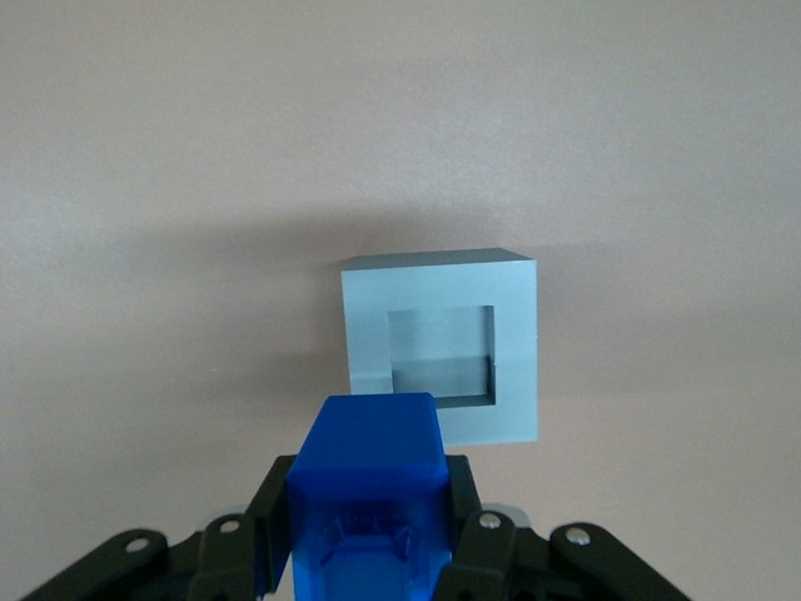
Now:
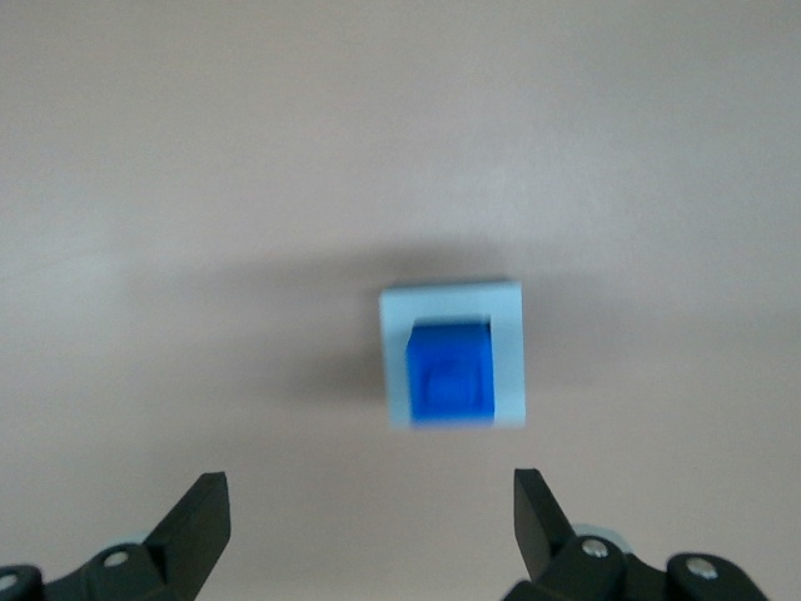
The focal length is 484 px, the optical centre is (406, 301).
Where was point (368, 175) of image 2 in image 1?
[321, 113]
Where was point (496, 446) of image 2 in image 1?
[486, 456]
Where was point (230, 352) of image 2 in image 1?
[144, 349]
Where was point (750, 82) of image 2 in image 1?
out of view
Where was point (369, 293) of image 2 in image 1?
[327, 269]
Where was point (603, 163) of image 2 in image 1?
[625, 101]
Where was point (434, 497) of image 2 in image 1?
hidden
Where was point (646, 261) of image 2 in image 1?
[672, 227]
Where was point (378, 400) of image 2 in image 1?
hidden
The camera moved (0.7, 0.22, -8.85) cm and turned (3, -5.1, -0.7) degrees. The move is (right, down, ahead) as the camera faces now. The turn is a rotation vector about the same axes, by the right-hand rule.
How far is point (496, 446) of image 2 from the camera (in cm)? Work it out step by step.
Same point in image 1: (486, 456)
Lens distortion: small
Without the rotation = (486, 456) rotated by (-3, 5.1, 0.7) degrees = (531, 489)
Parallax in y = 489 − 446 = 43 px
Pixels from centre = 489 − 301 = 188 px
Depth = (focal length × move down − pixels from centre × move ahead) / parallax = (484 × 0.22 − 188 × (-8.85)) / 43 = (106.48 − (-1663.8)) / 43 = 1770.28 / 43 = 41.2 cm
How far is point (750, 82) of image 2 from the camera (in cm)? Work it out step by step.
Same point in image 1: out of view, so can't triangulate
Depth ≈ 35.5 cm
